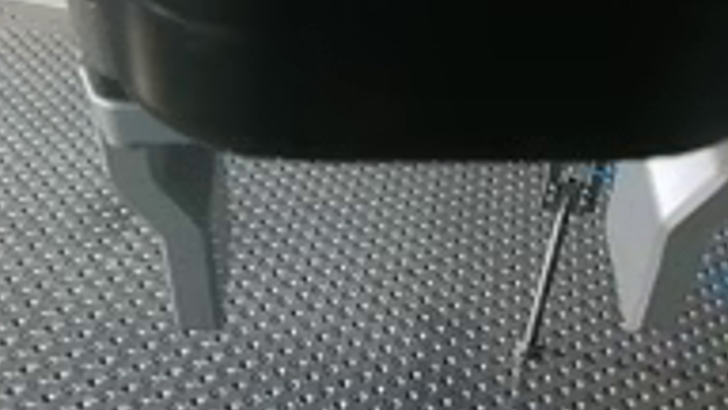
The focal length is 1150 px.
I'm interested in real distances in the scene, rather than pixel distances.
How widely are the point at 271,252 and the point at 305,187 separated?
0.316 ft

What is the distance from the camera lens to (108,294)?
72.2cm

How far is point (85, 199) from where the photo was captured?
2.672ft

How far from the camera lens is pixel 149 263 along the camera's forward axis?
0.759 meters

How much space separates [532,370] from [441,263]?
12.1 cm

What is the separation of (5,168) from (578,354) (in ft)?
1.401

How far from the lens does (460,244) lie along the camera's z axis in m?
0.827

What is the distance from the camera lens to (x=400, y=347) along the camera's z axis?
0.716 metres

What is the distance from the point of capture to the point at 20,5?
3.563 ft

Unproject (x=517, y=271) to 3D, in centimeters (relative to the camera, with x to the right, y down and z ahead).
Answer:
(10.7, 4.7, 80.7)

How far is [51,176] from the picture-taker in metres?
0.836

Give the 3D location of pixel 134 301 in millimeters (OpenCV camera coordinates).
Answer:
(-144, 61, 718)

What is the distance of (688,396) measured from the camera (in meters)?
0.710

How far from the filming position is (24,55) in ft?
3.273

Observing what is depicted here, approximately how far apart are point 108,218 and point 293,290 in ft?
0.482

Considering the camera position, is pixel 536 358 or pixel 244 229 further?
pixel 244 229

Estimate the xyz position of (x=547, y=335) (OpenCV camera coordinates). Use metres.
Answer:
(0.119, 0.085, 0.746)

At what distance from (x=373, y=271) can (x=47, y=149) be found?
27.3 cm

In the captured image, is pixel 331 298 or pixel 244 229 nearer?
pixel 331 298

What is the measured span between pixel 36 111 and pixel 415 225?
32.0 centimetres
